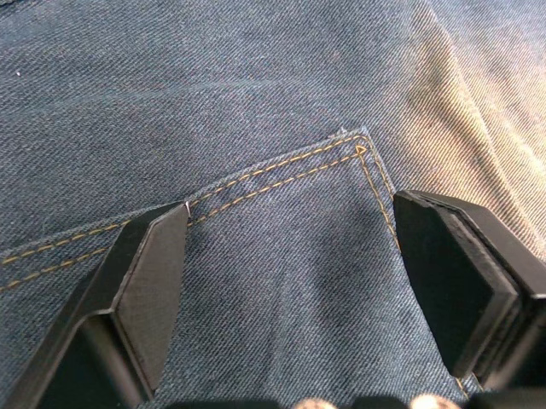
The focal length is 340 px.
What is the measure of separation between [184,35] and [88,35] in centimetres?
3.1

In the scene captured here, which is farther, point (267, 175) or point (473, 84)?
point (473, 84)

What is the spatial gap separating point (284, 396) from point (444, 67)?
0.131 m

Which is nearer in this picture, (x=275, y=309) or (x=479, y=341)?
(x=479, y=341)

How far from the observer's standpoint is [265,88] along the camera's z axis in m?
0.118

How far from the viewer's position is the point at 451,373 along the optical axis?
71 mm

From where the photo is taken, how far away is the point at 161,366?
7.3cm

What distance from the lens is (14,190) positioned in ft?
0.308

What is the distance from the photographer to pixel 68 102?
103 millimetres

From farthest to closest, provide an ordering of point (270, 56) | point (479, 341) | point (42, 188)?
1. point (270, 56)
2. point (42, 188)
3. point (479, 341)

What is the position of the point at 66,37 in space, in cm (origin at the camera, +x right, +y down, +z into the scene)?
(-6.6, -5.3, 10.6)

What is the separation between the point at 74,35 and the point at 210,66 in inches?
1.73

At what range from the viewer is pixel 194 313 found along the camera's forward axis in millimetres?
97

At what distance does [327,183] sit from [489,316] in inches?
2.47

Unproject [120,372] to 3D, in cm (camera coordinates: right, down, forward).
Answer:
(-2.8, 3.2, 6.2)

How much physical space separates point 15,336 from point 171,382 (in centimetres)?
4.1

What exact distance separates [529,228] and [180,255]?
0.396 ft

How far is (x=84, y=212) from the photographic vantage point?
9.3 cm

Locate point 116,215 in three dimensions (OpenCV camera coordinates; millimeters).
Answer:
(-44, 4, 96)

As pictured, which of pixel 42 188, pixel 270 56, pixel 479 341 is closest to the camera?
pixel 479 341

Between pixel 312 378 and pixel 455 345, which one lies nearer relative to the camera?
pixel 455 345

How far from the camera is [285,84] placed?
0.120 m

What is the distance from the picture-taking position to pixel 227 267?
10.0 cm
